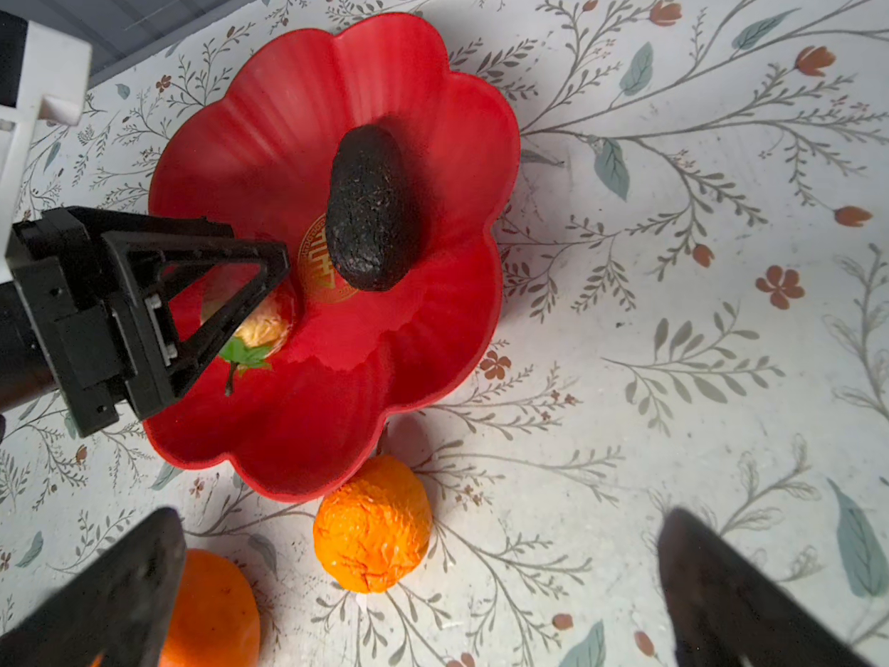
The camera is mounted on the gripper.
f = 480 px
Could you tell me how far to the left or right the small orange located at (371, 523) is from the fingers? Give it in cm. No need to be exact. Leave out the unit. Positive means right.
-2
remaining fingertip advance to the fruit bowl located at (355, 67)? Give it in cm. No need to be exact. Leave out the unit.
25
Please estimate how far the avocado located at (371, 208) lies ahead of the gripper tips along its pointing axis. Give it in cm. No need to be exact. Leave out the unit.
16
how much to move the arm left or right and up or down so it lines up with the fruit bowl located at (355, 67)
Give it in cm. No need to be exact. Leave out the unit. Positive means right and down.
[-4, -6]
What distance along the pointing axis separates the jaws from the small orange located at (371, 523)? Give it in cm. No need to be exact. Leave out the unit.
7
In the wrist view, how should the gripper be shifted to sit in line with the avocado located at (371, 208)? Give it in cm. No need to be exact. Leave out the unit. Positive means right and down.
[-2, +0]
